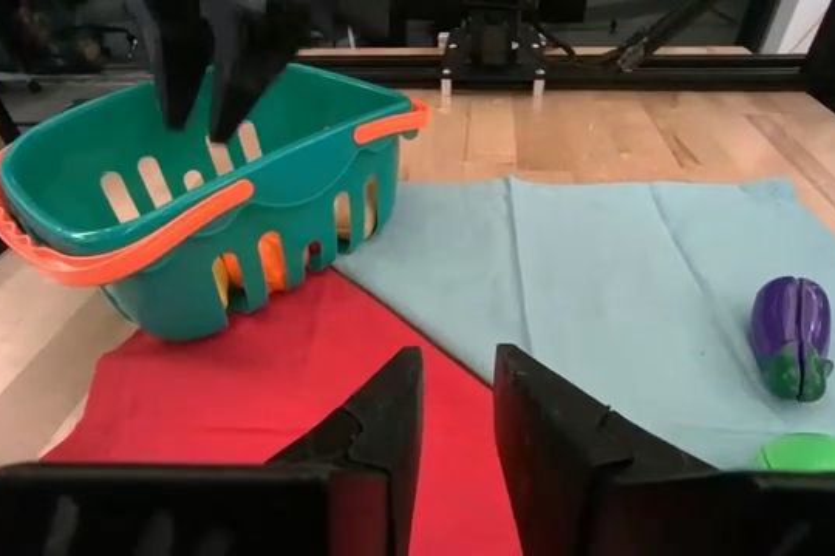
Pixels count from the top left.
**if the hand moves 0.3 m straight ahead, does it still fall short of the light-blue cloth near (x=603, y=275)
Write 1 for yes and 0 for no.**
0

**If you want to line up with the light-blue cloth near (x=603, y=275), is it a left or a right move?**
Easy: right.

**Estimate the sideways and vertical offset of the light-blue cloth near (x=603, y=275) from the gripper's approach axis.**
It's 0.109 m to the right and 0.048 m down.

